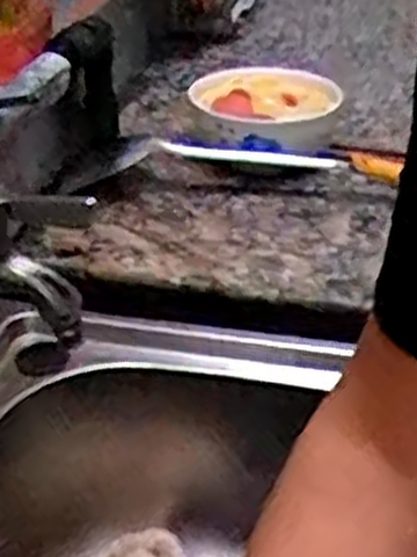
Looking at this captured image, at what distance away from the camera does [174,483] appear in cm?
70.9

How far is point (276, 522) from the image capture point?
0.406m

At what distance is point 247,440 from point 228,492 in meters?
0.041

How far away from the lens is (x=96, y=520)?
67.2 cm

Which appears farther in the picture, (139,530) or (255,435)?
(255,435)

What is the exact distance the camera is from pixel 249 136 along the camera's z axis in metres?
0.783

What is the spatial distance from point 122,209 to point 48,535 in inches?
10.03

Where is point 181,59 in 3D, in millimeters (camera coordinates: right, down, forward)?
(-31, -255, 1066)

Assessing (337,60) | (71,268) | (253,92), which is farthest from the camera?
(337,60)

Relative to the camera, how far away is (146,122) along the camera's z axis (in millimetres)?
938

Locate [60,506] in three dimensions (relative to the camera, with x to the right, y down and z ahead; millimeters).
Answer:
(-103, 156, 658)

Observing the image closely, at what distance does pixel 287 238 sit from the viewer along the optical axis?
73.0 cm

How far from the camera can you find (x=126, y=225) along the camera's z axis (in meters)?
0.735

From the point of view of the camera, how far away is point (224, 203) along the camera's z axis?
2.535ft

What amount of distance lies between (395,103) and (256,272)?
349 mm

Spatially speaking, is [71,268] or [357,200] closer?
[71,268]

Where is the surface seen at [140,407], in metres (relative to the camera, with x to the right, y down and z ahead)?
(-0.050, 0.094, 0.695)

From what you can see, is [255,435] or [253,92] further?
[253,92]

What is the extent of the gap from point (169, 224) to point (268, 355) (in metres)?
0.173

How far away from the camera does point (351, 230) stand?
746mm

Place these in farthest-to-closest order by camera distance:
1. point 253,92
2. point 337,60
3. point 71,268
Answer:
point 337,60 → point 253,92 → point 71,268

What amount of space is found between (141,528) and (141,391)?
0.314 feet

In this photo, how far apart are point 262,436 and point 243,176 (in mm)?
217
